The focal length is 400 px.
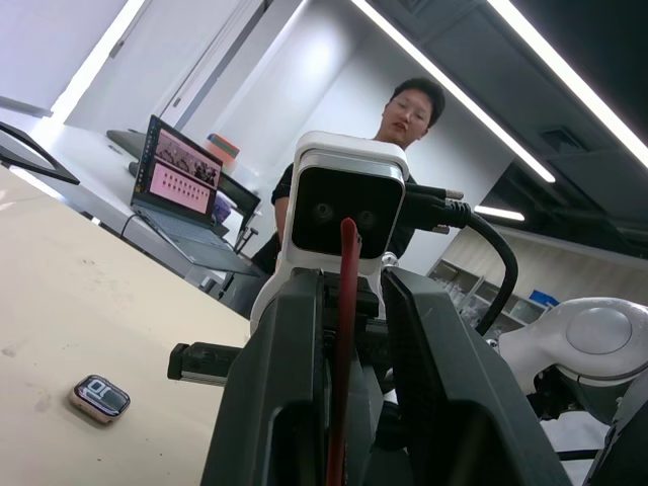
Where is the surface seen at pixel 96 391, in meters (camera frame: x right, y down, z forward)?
(-0.171, 0.113, 0.302)

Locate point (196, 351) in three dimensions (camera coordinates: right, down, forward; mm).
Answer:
(-53, 47, 172)

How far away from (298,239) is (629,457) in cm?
22.0

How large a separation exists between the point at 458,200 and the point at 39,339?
1.177ft

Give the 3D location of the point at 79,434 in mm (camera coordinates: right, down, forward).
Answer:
(-172, 137, 282)

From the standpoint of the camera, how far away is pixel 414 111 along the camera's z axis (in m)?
1.11

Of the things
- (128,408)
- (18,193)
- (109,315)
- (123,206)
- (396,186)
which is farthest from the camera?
(123,206)

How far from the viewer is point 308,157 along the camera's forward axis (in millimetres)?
155

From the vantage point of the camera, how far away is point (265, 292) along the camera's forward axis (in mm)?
191

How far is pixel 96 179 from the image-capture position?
94.1 cm

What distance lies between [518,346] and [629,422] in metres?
0.09

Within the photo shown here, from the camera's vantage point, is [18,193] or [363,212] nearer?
[363,212]

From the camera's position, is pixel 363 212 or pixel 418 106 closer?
pixel 363 212

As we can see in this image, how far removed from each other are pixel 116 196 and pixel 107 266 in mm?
443

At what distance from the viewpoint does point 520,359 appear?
30.4 centimetres

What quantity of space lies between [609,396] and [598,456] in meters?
0.05

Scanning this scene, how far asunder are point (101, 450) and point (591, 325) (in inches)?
14.13

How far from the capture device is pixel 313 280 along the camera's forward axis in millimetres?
88

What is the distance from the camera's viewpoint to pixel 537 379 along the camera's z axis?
11.65 inches

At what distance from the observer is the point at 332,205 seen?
158mm

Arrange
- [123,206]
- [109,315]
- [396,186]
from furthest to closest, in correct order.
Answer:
[123,206] → [109,315] → [396,186]

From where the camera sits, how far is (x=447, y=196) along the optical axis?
17.7cm
